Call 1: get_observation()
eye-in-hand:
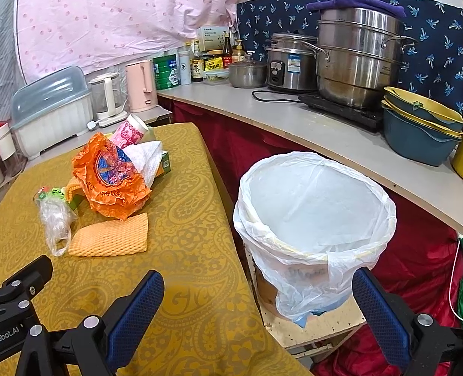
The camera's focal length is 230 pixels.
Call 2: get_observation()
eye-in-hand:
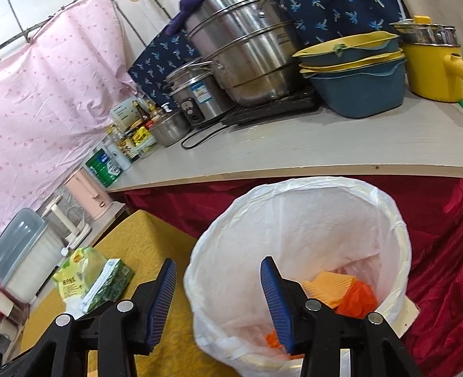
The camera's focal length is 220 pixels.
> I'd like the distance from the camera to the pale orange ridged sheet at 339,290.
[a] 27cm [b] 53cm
a
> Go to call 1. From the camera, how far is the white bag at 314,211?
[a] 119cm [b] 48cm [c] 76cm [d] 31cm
b
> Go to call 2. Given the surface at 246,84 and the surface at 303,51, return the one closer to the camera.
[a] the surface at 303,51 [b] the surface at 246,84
a
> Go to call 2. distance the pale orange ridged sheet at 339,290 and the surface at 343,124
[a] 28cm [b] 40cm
a
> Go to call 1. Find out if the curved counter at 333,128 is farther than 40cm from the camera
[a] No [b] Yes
b
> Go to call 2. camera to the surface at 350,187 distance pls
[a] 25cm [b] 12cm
a
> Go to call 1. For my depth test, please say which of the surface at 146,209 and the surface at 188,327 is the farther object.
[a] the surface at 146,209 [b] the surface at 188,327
a
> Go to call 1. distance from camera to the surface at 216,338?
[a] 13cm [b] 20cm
b
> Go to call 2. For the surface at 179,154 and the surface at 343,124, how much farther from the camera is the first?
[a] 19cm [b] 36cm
b
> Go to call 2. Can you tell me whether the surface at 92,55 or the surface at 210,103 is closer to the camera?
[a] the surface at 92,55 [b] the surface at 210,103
b
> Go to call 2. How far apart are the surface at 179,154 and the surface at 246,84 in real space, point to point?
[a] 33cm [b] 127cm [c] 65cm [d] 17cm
a
